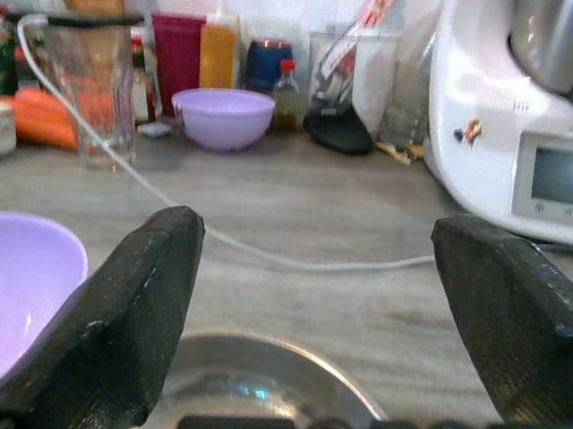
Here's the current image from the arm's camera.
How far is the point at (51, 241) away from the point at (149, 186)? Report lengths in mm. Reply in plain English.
Close to 204 mm.
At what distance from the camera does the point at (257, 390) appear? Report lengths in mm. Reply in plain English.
Somewhere near 169 mm.
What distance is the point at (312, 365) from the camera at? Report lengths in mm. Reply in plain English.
Roughly 170 mm.
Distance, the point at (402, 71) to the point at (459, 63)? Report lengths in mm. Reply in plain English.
Around 181 mm.
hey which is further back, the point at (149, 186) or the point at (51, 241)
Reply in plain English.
The point at (149, 186) sits farther back.
